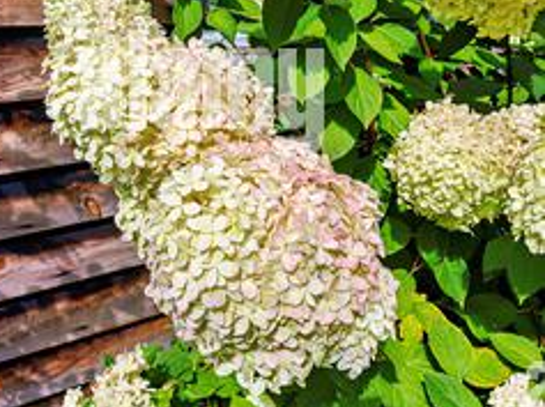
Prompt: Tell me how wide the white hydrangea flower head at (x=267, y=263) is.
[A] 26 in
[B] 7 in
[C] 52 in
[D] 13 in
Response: [B]

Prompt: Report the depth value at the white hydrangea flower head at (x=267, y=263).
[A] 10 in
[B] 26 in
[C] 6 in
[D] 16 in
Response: [B]

